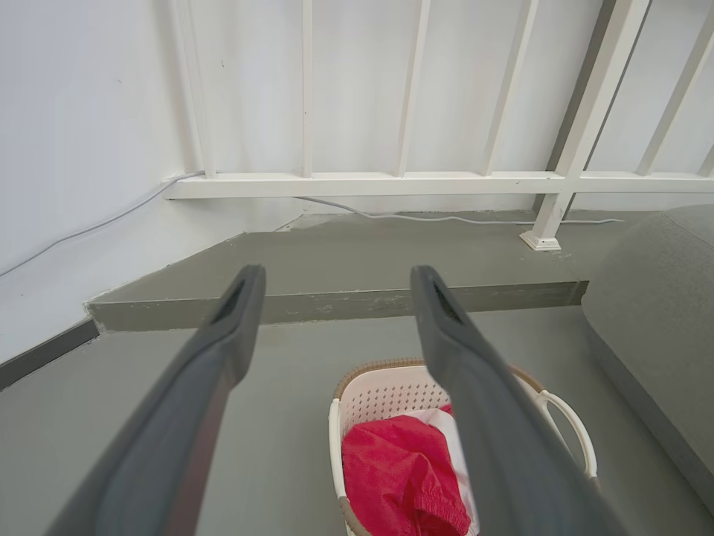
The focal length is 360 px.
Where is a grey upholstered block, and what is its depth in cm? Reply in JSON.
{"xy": [694, 291], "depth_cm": 46.2}
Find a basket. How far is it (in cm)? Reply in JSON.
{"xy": [390, 388], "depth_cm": 53.8}
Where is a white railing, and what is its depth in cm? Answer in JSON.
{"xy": [558, 183], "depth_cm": 80.9}
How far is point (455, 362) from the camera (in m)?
0.077
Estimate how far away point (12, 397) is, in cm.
60.0
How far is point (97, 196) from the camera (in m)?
0.613
